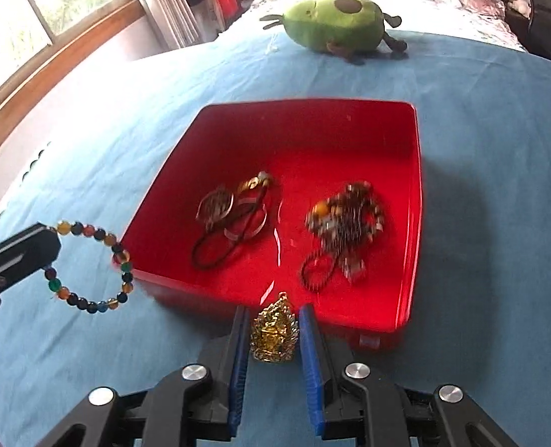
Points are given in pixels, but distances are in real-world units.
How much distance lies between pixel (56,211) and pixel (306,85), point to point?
Approx. 0.463 m.
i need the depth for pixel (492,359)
Approx. 0.184 m.
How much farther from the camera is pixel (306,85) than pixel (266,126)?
Approx. 0.088 m.
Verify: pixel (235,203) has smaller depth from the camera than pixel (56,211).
Yes.
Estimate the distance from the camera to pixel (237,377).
Approx. 0.079 m.
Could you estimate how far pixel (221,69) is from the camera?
Approx. 0.559 m.
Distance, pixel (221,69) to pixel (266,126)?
Approx. 0.296 m.
